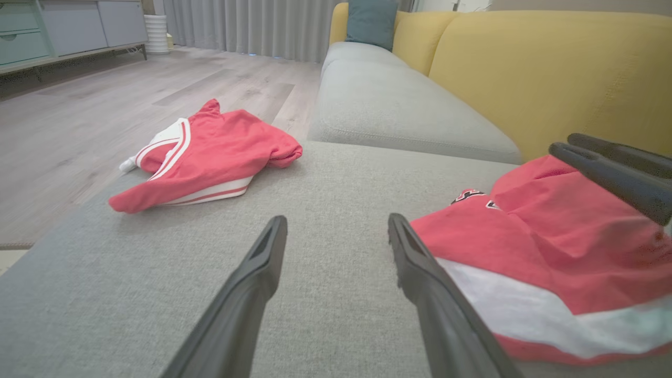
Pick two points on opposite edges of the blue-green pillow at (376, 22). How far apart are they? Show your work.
Real size ≈ 43.0 cm
Edge pixels: (348, 19), (393, 25)
Size in the image = √((393 − 348)² + (25 − 19)²) = 45 px
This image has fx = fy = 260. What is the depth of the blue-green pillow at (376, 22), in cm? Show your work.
Depth = focal length × real size ÷ size in the image = 260 × 43.0 ÷ 45 = 248.4 cm
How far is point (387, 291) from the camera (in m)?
0.207
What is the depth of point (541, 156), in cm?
64.9
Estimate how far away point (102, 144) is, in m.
1.074
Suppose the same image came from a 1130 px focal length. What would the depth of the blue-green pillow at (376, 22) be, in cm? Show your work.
Depth = focal length × real size ÷ size in the image = 1130 × 43.0 ÷ 45 = 1079.8 cm
